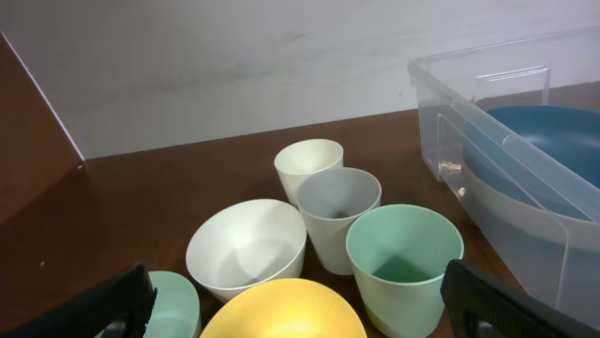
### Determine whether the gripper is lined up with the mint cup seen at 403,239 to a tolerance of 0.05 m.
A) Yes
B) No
B

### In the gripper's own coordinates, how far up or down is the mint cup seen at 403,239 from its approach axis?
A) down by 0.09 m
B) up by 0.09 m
A

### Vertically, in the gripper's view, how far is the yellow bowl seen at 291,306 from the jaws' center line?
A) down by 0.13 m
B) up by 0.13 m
A

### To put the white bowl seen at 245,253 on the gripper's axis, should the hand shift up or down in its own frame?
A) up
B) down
B

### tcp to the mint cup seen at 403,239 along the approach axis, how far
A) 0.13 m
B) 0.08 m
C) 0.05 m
A

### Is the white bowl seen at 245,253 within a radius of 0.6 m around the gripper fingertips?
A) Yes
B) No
A

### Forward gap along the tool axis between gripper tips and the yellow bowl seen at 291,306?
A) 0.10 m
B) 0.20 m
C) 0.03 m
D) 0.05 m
A

